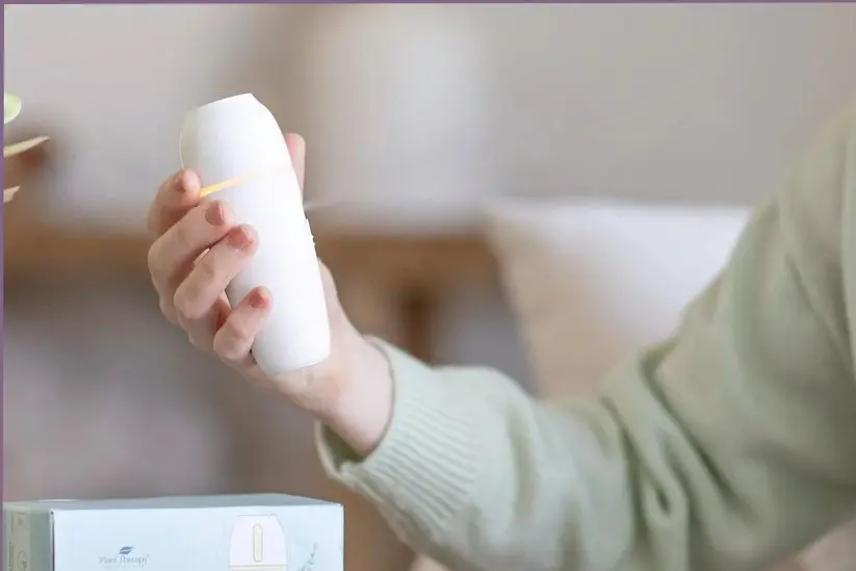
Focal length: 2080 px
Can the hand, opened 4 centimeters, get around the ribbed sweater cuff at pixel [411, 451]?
No.
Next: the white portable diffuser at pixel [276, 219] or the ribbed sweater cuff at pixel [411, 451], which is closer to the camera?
The white portable diffuser is in front.
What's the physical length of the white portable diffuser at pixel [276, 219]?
I'd guess 13.4 centimeters.
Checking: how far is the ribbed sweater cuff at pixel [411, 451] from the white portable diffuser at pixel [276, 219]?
approx 25.8 centimeters
